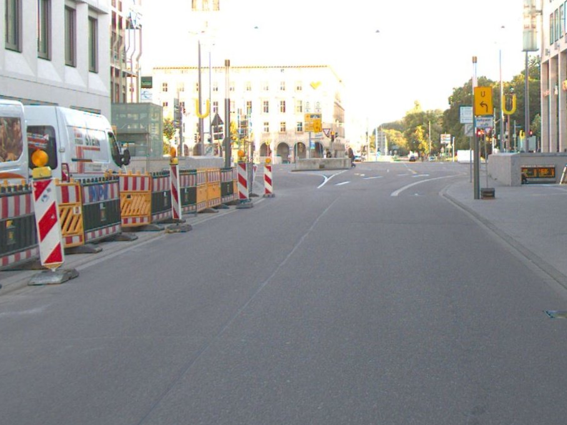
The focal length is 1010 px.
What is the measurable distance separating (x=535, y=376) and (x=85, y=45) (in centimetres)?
3073

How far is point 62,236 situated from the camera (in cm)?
1563

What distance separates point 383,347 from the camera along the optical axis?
829 cm

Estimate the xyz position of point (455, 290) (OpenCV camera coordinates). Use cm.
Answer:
(200, 87, 1169)

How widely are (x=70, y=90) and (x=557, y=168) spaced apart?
97.0 feet

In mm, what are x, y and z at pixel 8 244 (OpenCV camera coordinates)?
(-3395, 366, 13023)

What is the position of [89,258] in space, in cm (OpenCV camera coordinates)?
(-297, 67, 1608)

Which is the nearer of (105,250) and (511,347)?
(511,347)

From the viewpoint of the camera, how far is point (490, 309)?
10.2m

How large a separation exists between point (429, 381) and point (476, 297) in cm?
408

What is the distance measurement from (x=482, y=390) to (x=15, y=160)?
12.6 metres

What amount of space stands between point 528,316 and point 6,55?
22184 mm

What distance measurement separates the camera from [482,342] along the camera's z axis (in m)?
8.46

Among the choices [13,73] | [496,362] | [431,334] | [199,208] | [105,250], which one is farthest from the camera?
[13,73]

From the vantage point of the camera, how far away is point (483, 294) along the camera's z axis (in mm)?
11322

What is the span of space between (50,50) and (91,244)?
17.8 metres

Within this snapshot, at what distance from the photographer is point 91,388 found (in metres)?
7.04

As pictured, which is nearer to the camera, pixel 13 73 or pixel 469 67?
pixel 13 73

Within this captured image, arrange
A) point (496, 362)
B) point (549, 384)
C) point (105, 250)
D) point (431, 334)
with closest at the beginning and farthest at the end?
point (549, 384) → point (496, 362) → point (431, 334) → point (105, 250)

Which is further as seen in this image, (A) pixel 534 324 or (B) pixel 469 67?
(B) pixel 469 67

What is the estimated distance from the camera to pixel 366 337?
8.71 metres

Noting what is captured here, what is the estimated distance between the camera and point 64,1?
3348 cm

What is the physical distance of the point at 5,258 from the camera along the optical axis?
42.4 feet
